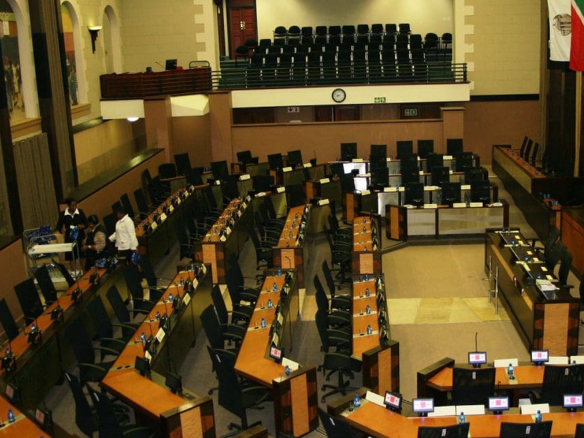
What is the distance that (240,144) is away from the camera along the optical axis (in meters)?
22.2

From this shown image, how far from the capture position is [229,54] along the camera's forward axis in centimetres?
2563

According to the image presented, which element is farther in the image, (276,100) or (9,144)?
(276,100)

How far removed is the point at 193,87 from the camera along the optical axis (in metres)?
21.4

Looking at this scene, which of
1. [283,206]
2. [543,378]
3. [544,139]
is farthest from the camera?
[544,139]

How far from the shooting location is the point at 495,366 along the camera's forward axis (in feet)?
27.3

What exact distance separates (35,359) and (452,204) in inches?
346

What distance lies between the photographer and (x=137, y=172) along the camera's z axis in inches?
731

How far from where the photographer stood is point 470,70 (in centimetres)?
2269

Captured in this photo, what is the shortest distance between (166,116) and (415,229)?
25.6 feet

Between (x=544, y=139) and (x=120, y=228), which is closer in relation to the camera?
(x=120, y=228)

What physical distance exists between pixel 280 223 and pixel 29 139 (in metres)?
5.25

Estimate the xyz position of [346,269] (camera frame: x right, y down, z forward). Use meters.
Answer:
(0.94, 0.88, 13.49)

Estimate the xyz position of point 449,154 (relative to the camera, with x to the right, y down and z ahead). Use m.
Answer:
(4.18, -1.72, 20.71)

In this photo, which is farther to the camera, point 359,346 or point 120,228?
point 120,228

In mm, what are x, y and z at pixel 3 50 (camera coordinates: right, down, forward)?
(-5779, -3394, 16265)

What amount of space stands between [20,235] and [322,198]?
6831 millimetres

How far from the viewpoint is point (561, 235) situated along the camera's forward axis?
13.9 m

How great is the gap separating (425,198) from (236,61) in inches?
332

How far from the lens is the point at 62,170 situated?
684 inches

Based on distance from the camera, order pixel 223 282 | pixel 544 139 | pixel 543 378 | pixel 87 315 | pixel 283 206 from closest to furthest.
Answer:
1. pixel 543 378
2. pixel 87 315
3. pixel 223 282
4. pixel 283 206
5. pixel 544 139

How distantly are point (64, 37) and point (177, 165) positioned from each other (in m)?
4.03

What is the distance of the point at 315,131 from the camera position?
22.1m
